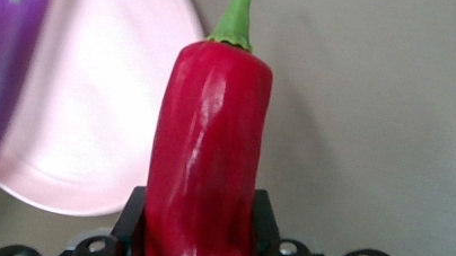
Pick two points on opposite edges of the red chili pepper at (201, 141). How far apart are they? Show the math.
Actual size ≈ 3.4 cm
Edge pixels: (155, 135), (258, 149)
Size in pixels = sqrt((258 - 155)^2 + (149 - 135)^2) = 104 px
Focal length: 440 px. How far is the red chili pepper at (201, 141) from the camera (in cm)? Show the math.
Distance = focal length * actual size / size in pixels = 440 * 3.4 / 104 = 14.4 cm
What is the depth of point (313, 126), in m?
0.281
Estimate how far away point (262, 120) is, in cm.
14.8
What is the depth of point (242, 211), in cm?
13.8
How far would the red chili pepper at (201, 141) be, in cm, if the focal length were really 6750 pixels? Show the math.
Distance = focal length * actual size / size in pixels = 6750 * 3.4 / 104 = 220.7 cm
